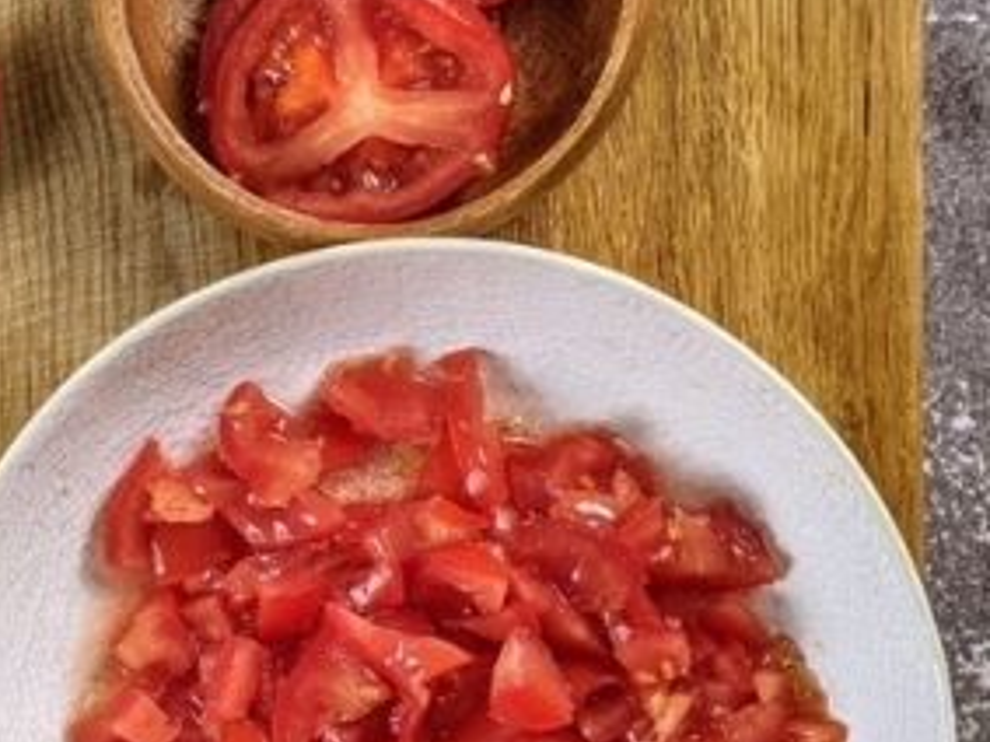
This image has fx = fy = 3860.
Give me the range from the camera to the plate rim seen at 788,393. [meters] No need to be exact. About 0.88 m from the camera.
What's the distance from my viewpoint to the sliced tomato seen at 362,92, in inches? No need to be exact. Close to 35 in.
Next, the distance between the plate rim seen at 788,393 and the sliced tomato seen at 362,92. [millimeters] Just about 120 mm.
